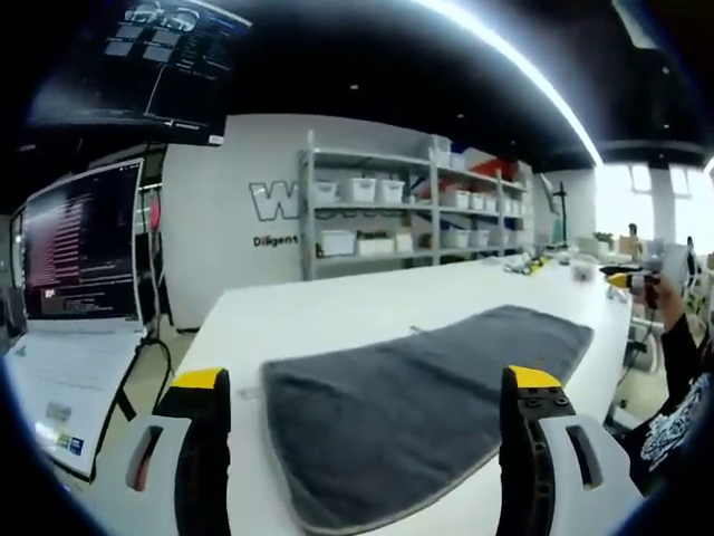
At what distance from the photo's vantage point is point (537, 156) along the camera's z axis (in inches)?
149.92

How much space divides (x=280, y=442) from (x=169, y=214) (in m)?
2.719

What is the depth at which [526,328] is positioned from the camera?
462 millimetres

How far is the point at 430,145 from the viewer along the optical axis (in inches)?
109.69

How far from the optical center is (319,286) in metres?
1.042

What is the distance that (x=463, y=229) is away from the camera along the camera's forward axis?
12.949 feet

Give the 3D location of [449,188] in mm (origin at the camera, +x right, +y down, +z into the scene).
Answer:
(1471, -1316, 3626)

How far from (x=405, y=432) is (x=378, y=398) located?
0.079 metres

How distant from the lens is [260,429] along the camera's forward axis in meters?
0.237

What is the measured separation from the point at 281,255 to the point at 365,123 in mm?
2175

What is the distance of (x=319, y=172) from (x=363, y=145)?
0.781 meters

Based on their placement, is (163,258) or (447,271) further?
(163,258)

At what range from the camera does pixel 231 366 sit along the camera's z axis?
0.382 metres

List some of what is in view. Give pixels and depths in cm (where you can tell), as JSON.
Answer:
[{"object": "dark sleeve", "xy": [678, 369]}, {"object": "grey towel", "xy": [413, 402], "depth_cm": 29.2}, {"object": "table stand metal shelves", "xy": [391, 212]}, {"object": "wall lettering", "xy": [279, 201], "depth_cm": 260.9}, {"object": "white table", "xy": [335, 313], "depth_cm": 69.4}, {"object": "monitor", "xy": [78, 246]}]

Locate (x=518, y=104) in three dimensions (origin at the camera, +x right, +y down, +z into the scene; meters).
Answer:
(2.261, -2.335, 2.232)

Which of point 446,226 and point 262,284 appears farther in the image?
point 446,226

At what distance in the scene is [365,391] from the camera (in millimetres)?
325

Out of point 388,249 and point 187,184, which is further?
point 388,249
